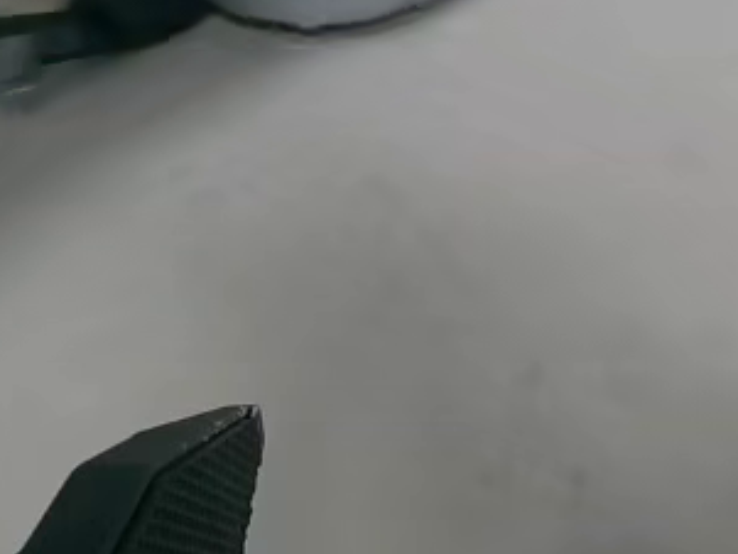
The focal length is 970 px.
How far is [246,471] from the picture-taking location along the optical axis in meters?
0.100

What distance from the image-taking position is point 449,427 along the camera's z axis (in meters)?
0.178

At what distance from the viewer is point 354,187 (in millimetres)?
230

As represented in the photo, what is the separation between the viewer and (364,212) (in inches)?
8.80

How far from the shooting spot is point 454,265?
0.207 meters

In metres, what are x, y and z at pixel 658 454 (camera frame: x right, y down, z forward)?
(0.051, 0.031, 0.164)

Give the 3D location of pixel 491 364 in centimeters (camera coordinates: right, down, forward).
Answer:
(2.4, 1.7, 18.7)

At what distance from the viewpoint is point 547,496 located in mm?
163

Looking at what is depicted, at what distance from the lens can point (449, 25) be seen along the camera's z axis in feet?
0.889

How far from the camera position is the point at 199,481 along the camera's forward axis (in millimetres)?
86

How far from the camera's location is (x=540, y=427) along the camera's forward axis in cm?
17.4

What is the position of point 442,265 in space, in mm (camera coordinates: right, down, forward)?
(16, -2, 207)

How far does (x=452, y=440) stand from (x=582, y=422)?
24 millimetres
